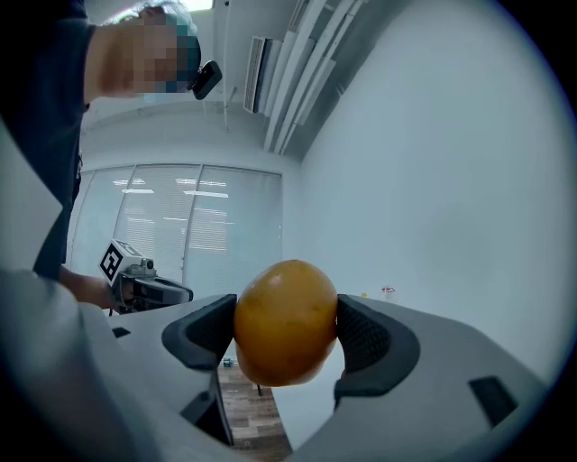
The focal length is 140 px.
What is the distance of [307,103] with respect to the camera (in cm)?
125.7

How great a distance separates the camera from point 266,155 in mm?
1969

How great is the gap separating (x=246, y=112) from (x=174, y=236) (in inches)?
98.83

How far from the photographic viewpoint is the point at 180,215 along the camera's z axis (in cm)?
144.1

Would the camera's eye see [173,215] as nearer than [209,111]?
Yes

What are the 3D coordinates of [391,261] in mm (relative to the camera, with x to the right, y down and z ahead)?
(538, 169, 598)

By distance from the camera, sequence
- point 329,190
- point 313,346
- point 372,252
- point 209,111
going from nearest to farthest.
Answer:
point 313,346, point 372,252, point 329,190, point 209,111

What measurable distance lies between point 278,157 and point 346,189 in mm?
1440

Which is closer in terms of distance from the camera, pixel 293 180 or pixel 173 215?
pixel 173 215

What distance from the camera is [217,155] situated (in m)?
1.743

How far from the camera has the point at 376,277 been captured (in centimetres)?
67.5

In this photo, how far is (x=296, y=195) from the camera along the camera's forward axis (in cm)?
194.3

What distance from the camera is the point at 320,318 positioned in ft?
0.202

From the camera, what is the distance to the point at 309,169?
68.98 inches

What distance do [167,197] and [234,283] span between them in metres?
1.434

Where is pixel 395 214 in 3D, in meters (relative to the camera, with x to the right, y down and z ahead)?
(0.563, -0.075, 0.605)

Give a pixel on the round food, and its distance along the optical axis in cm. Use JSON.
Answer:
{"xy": [286, 320], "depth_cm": 5.7}

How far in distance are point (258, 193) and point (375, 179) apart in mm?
1437
